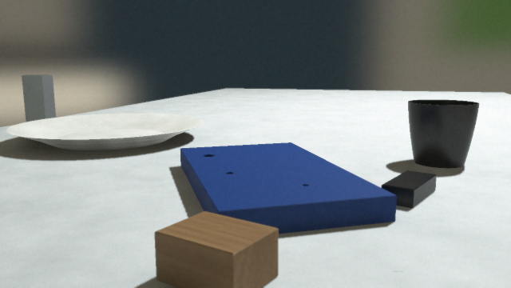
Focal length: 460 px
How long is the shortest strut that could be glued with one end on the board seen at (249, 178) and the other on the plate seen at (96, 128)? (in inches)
2.9 inches.
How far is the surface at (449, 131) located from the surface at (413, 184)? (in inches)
5.2 inches.
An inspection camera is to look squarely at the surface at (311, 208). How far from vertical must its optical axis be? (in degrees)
90 deg.
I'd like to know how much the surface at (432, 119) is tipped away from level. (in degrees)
84 deg.
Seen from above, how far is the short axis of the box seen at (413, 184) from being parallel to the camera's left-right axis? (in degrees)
37 deg.
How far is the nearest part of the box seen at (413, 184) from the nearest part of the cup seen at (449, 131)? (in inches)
3.4 inches.
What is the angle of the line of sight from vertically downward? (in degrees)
80 deg.
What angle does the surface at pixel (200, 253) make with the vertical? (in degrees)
0 deg.
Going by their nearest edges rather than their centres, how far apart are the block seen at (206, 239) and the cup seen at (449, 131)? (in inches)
11.4 inches.
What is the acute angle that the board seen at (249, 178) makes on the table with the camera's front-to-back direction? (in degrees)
15 deg.
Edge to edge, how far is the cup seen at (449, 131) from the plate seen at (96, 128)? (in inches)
10.5 inches.
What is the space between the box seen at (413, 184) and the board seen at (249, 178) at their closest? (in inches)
0.5 inches.
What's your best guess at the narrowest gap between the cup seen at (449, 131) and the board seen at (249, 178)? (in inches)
4.5 inches.
